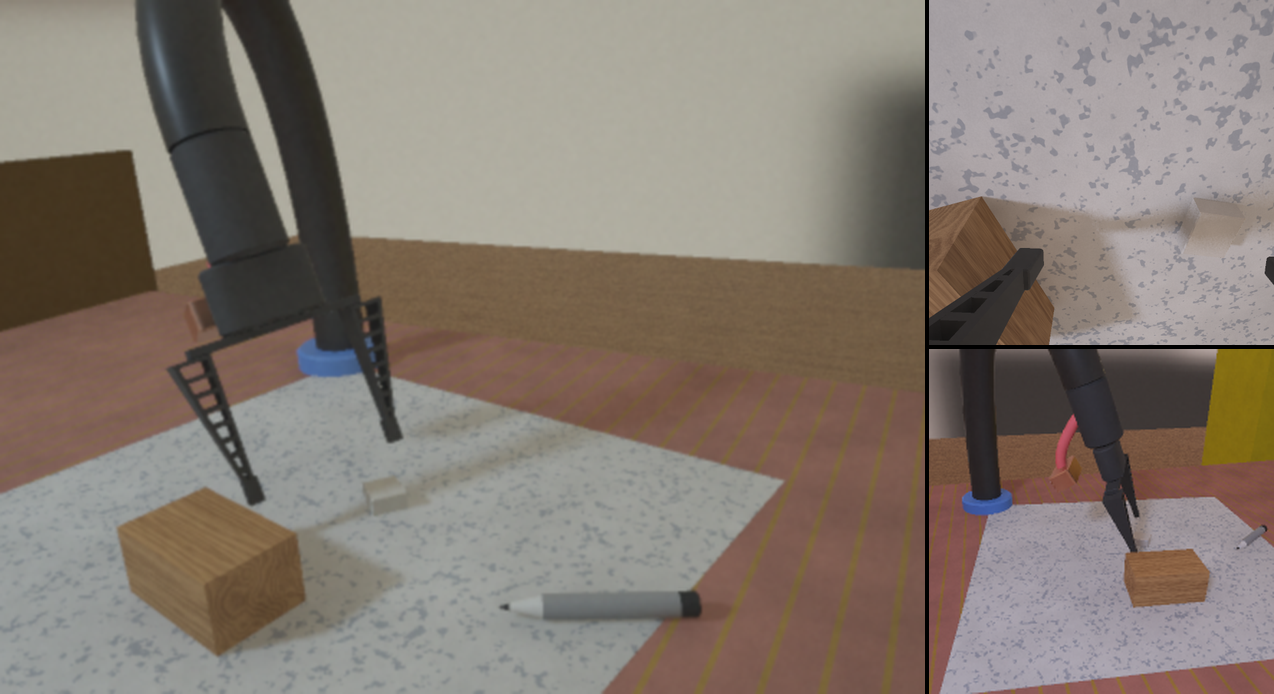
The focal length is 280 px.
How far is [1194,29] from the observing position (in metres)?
0.099

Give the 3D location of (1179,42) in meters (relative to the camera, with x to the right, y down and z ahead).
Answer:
(0.028, -0.047, 0.101)

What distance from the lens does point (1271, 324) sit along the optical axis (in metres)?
0.196

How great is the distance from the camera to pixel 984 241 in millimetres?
128

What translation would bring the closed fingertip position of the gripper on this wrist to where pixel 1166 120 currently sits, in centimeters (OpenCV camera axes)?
(0.6, -5.7, 0.4)

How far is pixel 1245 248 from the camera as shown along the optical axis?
0.511 feet

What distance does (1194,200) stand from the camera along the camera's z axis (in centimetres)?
13.4

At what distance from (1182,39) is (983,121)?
82mm

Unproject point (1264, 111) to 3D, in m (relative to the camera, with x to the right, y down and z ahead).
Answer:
(0.069, -0.026, 0.114)

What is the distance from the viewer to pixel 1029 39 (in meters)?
0.101

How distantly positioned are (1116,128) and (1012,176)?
51mm

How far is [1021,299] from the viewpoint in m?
0.145

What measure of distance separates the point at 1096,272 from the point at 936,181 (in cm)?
9.3

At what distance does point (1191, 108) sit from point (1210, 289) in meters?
0.120

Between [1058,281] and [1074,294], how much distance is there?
0.014 m

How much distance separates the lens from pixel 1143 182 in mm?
132

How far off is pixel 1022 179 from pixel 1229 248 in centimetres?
11.8

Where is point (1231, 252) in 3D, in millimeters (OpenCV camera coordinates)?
(75, 46, 157)

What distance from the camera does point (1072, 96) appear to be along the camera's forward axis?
11.2 centimetres
